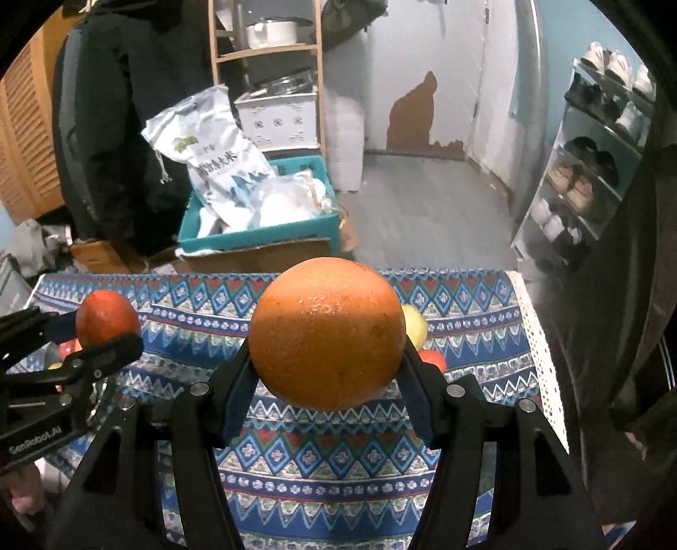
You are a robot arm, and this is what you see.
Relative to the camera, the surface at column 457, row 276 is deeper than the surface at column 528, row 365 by 0.10 m.
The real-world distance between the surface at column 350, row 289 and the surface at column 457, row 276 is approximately 0.34 m.
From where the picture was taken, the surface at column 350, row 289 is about 0.09 m away.
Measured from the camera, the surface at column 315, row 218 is 0.51 m away.
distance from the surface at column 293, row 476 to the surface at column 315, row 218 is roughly 0.44 m
